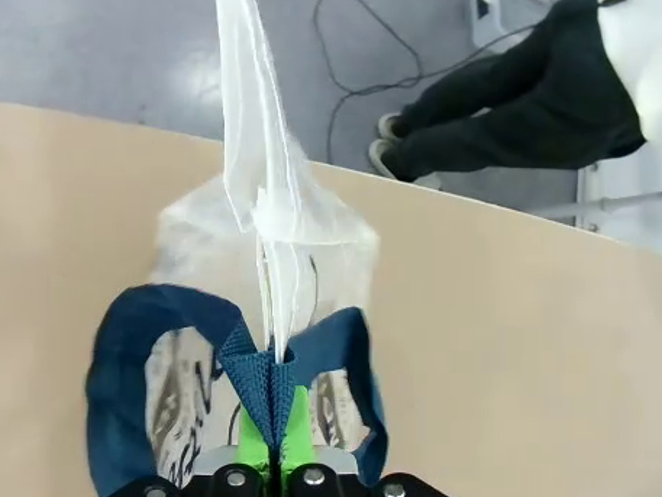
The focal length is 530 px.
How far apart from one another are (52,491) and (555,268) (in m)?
0.664

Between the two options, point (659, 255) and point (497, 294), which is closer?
point (497, 294)

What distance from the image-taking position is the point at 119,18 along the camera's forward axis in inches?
50.76

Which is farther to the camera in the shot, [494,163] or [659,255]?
[494,163]

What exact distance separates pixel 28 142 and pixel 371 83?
1.288 m

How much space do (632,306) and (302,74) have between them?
1.104 m

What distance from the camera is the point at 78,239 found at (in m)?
0.444

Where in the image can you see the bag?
[260, 260]

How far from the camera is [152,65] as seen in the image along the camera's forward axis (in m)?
1.319

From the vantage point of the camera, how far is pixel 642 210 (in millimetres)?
1670

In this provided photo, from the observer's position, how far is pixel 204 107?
1366 mm

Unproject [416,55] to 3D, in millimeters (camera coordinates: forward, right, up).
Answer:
(1667, 294, 642)

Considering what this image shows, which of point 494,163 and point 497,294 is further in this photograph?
point 494,163

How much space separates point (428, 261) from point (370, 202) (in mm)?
97

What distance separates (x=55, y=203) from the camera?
1.439 feet

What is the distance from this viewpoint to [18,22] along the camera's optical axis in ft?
3.848

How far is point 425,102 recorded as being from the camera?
1403 mm

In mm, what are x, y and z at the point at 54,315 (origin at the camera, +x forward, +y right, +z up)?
(428, -250, -60)
